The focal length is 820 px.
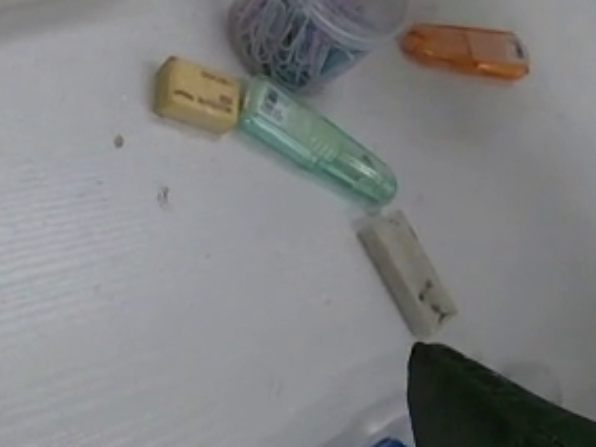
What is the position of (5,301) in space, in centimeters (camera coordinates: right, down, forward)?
(-9.9, 2.6, 26.8)

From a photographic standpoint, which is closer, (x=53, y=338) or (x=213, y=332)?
(x=53, y=338)

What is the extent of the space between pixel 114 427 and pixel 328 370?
0.098 metres

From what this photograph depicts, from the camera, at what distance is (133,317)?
0.294 meters

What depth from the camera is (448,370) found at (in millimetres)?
132

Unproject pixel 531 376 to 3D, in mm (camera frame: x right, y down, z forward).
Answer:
(111, 74, 408)

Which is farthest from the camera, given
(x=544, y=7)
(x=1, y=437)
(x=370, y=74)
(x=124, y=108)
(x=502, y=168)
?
(x=544, y=7)

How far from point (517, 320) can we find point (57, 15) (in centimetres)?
25.8

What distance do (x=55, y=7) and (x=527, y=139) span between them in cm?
27.1

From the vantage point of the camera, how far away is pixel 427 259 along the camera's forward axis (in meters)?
0.377

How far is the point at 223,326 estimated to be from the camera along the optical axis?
0.316 m

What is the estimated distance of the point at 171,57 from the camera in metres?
0.334

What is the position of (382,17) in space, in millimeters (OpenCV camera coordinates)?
(34, -85, 356)

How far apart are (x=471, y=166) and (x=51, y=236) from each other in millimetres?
234

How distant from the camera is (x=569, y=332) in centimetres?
43.6

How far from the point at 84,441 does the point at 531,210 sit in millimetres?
281

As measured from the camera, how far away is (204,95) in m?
0.335

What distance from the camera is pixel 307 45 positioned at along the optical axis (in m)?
0.351

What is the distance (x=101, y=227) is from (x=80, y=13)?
0.093 meters

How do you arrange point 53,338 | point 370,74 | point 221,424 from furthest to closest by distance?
point 370,74, point 221,424, point 53,338

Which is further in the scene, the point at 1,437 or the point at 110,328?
the point at 110,328

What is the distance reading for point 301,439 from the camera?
1.044 feet

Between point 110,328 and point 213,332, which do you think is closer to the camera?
point 110,328
